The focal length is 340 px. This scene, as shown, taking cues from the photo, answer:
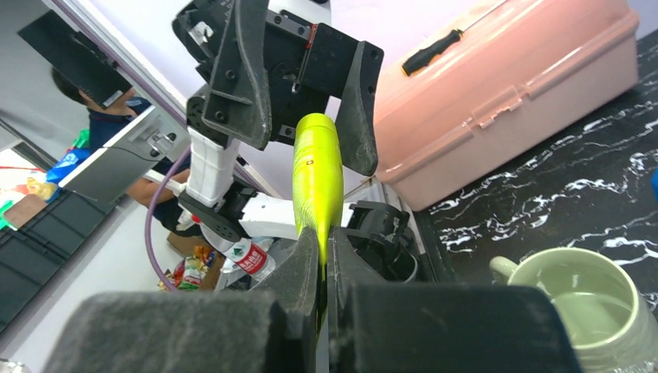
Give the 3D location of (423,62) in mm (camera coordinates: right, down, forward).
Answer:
(147, -200, 526)

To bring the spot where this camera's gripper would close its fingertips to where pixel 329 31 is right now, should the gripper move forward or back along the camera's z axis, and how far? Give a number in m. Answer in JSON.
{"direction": "forward", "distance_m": 0.116}

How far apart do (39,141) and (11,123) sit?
19.8 cm

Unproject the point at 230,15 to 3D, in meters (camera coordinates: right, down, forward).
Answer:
(-0.068, -0.119, 0.229)

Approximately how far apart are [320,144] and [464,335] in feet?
0.546

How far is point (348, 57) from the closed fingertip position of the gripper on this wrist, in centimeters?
18.1

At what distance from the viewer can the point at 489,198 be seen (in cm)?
54.6

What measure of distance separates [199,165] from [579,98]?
57.7cm

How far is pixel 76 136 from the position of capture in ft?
9.004

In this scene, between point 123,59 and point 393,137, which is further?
point 123,59

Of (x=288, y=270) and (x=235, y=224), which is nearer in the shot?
(x=288, y=270)

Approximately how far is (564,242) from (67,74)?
3.325 ft

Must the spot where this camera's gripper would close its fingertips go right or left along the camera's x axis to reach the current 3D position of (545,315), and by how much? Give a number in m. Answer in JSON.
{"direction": "right", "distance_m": 0.029}

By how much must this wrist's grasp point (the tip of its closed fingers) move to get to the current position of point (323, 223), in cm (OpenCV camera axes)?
(0.5, -0.4, -0.8)

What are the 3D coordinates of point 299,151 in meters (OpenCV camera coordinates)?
(-0.017, -0.022, 0.191)

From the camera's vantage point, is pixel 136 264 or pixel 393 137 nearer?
pixel 393 137

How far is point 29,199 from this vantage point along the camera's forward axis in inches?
78.49

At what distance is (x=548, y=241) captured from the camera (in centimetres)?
43.3

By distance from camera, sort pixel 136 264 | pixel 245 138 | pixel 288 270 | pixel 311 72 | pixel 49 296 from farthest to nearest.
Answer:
pixel 136 264 → pixel 49 296 → pixel 311 72 → pixel 245 138 → pixel 288 270

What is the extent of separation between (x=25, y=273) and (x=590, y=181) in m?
2.479

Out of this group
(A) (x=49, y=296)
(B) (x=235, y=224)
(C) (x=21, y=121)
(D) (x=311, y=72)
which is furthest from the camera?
(C) (x=21, y=121)

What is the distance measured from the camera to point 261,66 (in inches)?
8.34

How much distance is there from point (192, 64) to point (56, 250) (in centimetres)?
198.5

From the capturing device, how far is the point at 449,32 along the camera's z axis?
1.781 feet

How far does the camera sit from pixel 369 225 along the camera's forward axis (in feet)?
1.484

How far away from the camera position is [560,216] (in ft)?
1.463

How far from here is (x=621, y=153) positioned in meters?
0.456
